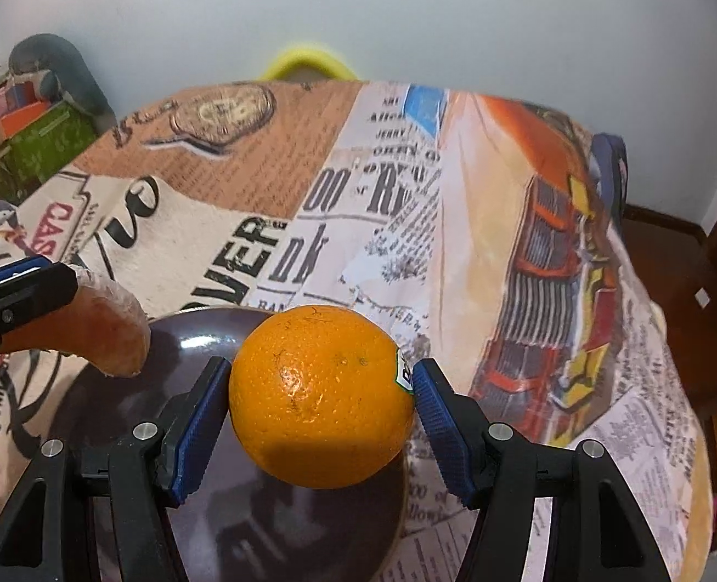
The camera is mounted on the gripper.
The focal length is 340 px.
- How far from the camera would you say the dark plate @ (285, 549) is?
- Approx. 12.0 centimetres.
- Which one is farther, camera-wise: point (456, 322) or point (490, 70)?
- Point (490, 70).
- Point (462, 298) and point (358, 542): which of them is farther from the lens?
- Point (462, 298).
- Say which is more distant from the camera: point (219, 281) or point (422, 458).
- Point (219, 281).
